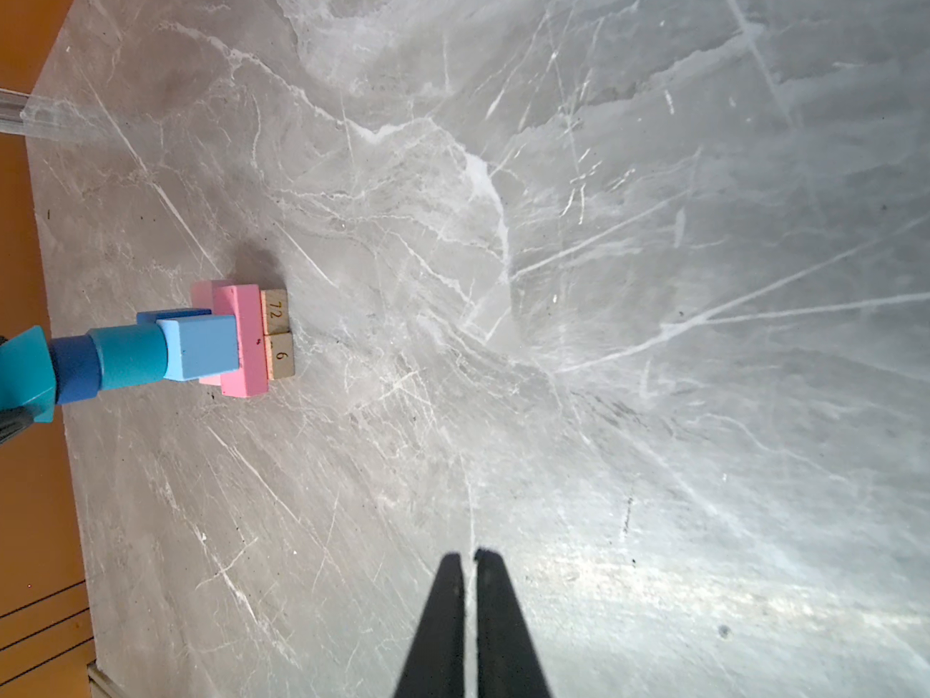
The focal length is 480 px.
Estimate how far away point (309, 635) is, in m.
0.304
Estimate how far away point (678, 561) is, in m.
0.161
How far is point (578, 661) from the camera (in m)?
0.187
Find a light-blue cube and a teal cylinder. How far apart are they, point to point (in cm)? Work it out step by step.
Light-blue cube: at (201, 338), depth ≈ 25.7 cm
Teal cylinder: at (129, 346), depth ≈ 24.4 cm
Offset across the image ≈ 2.9 cm
Depth offset = 25.7 - 24.4 = 1.3 cm
Distance = sqrt(offset across the image^2 + depth offset^2) = sqrt(2.9^2 + 1.3^2) = 3.2 cm
